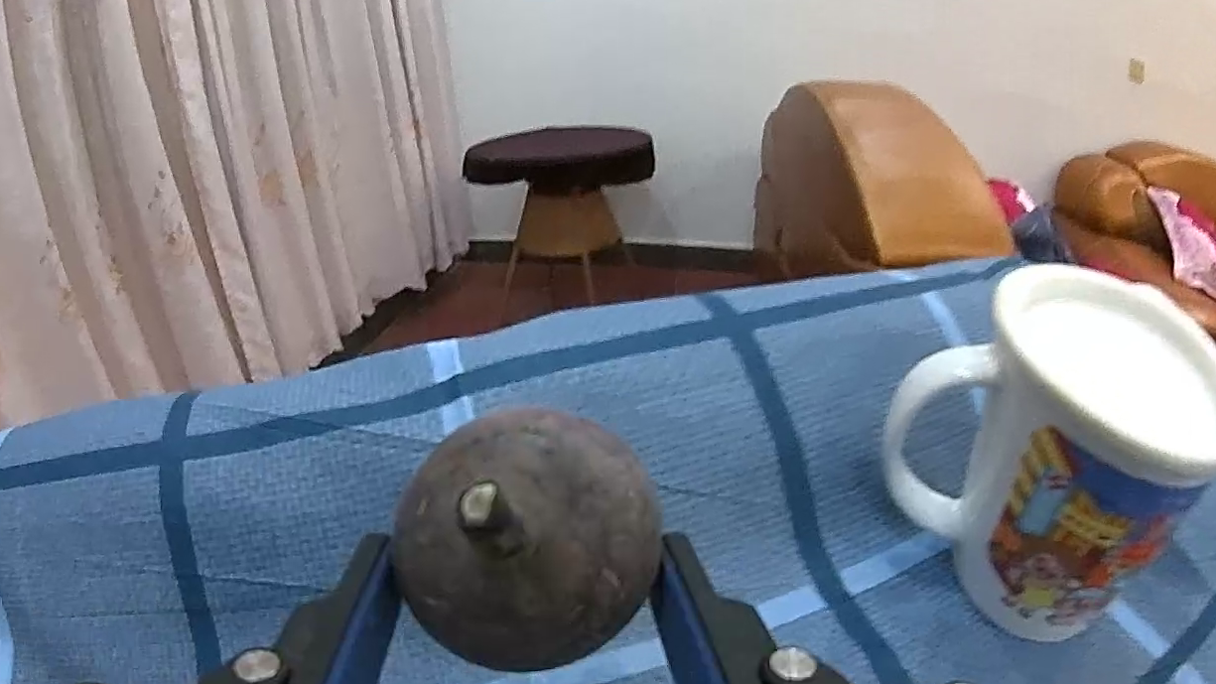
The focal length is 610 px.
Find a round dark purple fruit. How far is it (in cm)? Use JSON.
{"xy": [525, 547], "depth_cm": 9.0}
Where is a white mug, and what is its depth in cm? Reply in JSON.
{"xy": [1032, 533], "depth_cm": 12.4}
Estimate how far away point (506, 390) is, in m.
0.201
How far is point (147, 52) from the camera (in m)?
0.938
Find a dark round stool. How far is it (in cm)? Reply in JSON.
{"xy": [564, 166], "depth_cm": 170.5}
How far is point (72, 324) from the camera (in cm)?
92.4
